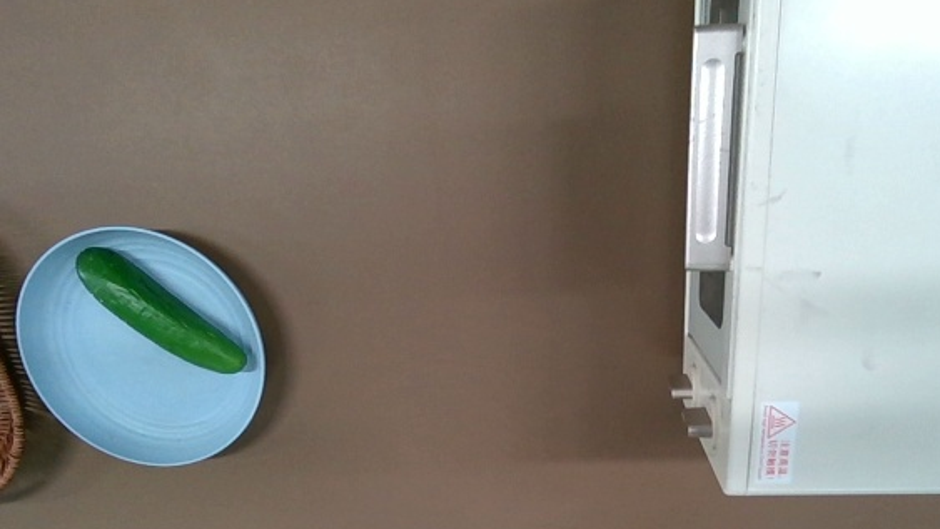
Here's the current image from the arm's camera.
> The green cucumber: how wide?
~0.042 meters.
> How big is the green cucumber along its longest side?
~0.161 meters.
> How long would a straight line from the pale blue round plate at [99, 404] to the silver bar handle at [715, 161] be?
~0.597 meters.
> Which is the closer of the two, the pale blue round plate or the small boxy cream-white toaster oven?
The small boxy cream-white toaster oven.
